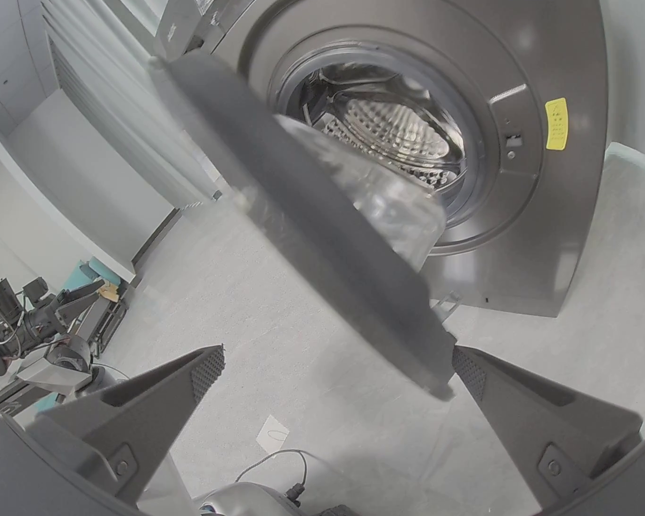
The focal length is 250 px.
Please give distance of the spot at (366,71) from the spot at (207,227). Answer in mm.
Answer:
A straight line from the spot at (366,71) to the spot at (207,227) would be 1990 millimetres long.
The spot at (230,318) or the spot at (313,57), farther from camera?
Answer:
Seen from the camera, of the spot at (230,318) and the spot at (313,57) the further one is the spot at (230,318).
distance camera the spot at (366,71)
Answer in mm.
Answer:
Measured from the camera, the spot at (366,71) is 460 millimetres away.
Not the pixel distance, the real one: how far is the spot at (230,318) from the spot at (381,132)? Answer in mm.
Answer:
Between the spot at (230,318) and the spot at (381,132), the distance is 991 millimetres.
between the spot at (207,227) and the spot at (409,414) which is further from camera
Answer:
Of the two, the spot at (207,227) and the spot at (409,414), the farther is the spot at (207,227).
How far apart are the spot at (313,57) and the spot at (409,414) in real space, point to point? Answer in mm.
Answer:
The spot at (313,57) and the spot at (409,414) sit about 681 millimetres from each other.
